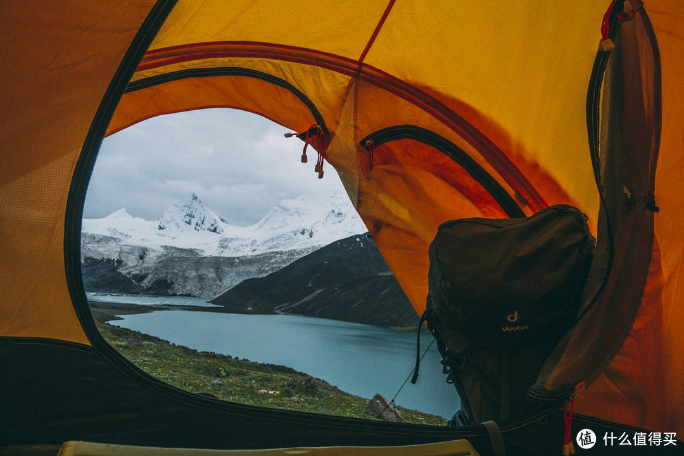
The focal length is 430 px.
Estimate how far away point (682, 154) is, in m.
1.18
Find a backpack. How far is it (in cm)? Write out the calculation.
Location: (504, 303)
Edges: (461, 424), (549, 206)
Apparent size = √((549 - 461)² + (424 - 206)²) = 235 px
Real size ≈ 62.5 cm
Depth = focal length · real size / apparent size = 430 · 62.5 / 235 = 114.4 cm
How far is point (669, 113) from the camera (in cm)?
117.6
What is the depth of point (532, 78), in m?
1.31
